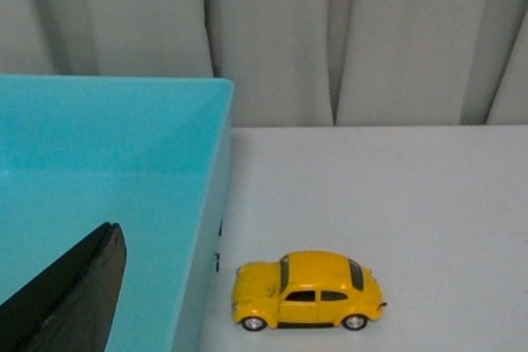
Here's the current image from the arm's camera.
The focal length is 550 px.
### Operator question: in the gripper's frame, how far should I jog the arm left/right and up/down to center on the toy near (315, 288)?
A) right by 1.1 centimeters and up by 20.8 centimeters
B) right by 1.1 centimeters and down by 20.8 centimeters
B)

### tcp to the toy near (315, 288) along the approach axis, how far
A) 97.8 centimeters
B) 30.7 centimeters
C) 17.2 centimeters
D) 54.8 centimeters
C)

